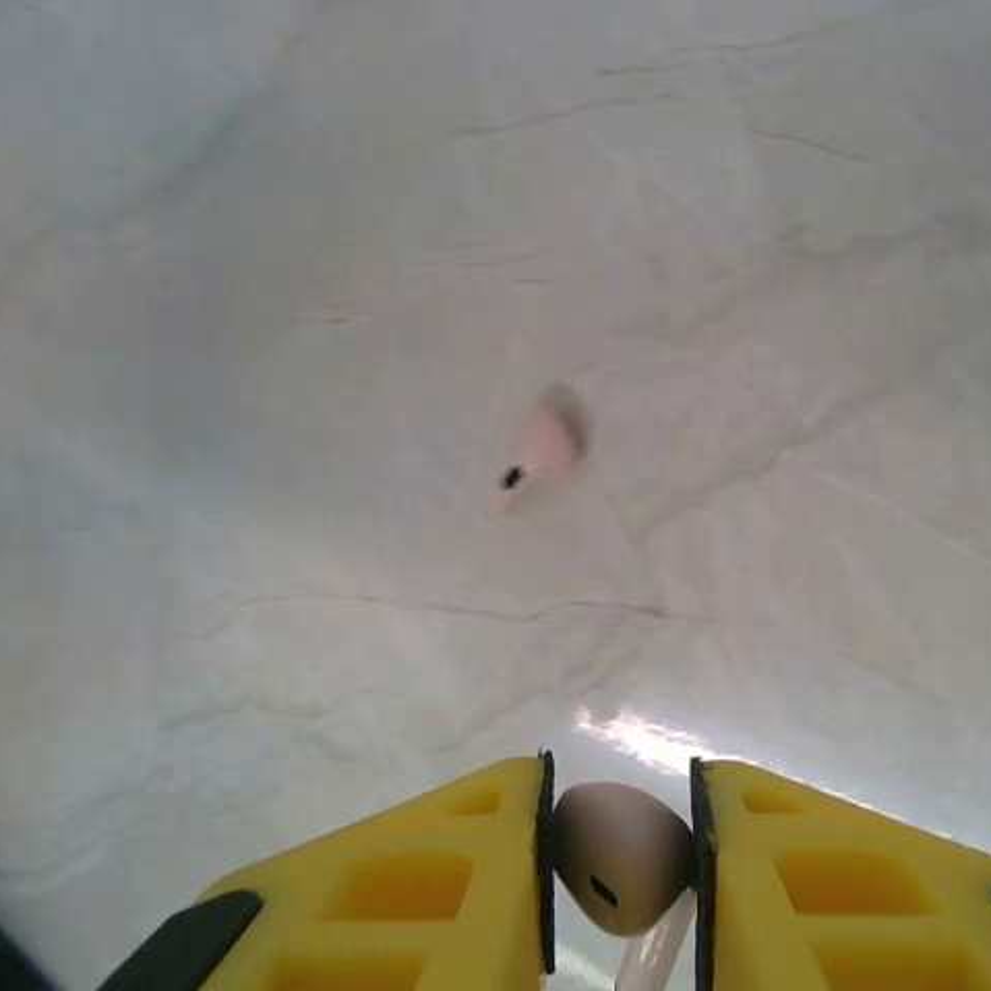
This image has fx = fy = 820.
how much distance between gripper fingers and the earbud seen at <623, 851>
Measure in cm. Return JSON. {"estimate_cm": 0.8}
